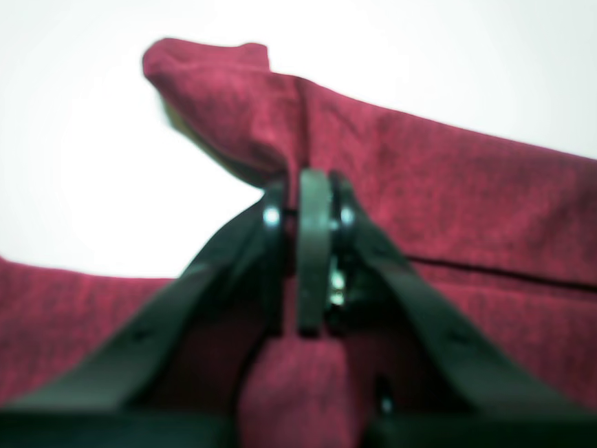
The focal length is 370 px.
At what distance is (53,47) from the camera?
0.495 ft

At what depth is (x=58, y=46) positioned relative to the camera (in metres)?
0.151

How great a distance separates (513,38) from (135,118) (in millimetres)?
163

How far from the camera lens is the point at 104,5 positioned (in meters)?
0.157

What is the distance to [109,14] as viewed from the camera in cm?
15.6

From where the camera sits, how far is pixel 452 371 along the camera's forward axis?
0.183ft

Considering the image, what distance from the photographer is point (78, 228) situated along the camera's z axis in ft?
0.429

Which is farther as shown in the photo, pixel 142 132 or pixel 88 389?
pixel 142 132

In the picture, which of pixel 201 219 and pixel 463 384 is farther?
pixel 201 219

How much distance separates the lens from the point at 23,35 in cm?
15.2

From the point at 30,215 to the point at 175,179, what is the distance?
51mm

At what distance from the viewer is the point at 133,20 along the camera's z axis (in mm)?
156

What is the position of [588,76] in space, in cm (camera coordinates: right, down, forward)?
(12.4, -6.3, 15.7)

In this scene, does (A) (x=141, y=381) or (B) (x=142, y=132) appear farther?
(B) (x=142, y=132)

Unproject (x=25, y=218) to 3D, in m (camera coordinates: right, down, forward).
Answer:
(-0.096, -0.002, 0.131)

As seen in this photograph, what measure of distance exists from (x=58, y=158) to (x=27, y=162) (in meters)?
0.011

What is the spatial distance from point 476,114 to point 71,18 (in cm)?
17.3

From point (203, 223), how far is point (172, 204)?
14 mm

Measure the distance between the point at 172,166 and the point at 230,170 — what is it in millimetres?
21

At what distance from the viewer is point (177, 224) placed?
132 millimetres

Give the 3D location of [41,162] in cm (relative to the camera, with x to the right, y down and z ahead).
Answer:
(-9.5, -2.3, 13.7)
